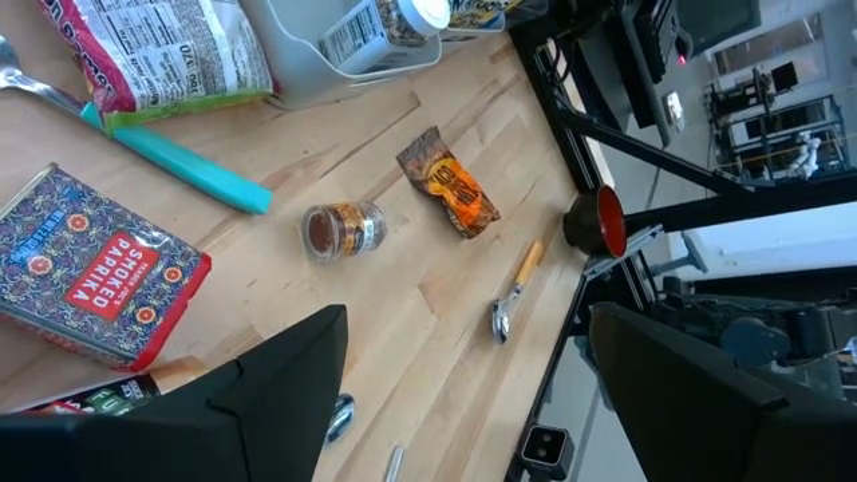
How far is the paprika tin @ (93,273) from my fingertips?
Answer: 18.1cm.
